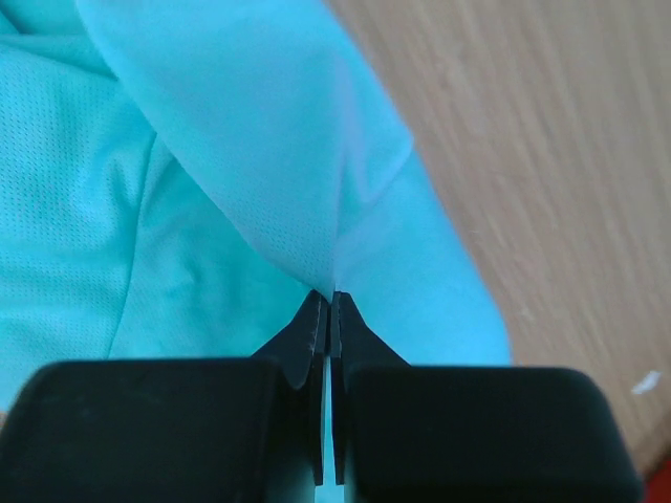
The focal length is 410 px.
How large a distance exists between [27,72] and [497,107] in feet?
0.72

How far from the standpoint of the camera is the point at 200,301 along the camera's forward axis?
0.17 metres

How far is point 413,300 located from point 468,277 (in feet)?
0.13

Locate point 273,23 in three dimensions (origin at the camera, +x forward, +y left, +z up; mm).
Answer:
(159, 25, 89)

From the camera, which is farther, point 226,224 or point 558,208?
point 558,208

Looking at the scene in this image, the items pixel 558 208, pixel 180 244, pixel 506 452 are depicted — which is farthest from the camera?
pixel 558 208

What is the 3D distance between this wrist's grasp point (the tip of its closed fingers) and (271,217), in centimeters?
3.9

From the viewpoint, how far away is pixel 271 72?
164 millimetres

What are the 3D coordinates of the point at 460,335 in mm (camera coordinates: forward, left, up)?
(228, -69, -47)

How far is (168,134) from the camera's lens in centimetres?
15.0

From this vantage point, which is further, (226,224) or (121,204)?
(226,224)

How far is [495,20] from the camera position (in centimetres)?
22.8

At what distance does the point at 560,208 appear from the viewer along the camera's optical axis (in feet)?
0.87

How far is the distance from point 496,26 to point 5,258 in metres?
0.26

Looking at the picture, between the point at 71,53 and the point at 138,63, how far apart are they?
21 mm

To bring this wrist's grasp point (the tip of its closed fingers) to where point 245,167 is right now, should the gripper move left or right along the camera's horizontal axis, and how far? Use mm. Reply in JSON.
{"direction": "left", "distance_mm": 33}

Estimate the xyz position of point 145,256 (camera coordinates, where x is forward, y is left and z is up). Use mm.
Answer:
(163, 77, -2)

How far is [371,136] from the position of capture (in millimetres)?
182

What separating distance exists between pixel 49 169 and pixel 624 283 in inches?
13.77

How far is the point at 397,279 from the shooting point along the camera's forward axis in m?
0.21

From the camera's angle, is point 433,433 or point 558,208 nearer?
point 433,433

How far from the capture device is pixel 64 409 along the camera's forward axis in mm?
33

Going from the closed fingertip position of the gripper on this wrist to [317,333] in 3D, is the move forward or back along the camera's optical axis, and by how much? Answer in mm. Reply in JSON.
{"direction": "back", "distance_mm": 49}

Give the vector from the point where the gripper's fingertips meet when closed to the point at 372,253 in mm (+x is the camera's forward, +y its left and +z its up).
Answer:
(52, -20, 17)

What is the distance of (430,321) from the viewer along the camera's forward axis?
0.22m

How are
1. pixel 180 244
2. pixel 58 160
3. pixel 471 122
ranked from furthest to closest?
pixel 471 122 > pixel 180 244 > pixel 58 160

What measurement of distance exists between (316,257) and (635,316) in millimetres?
283
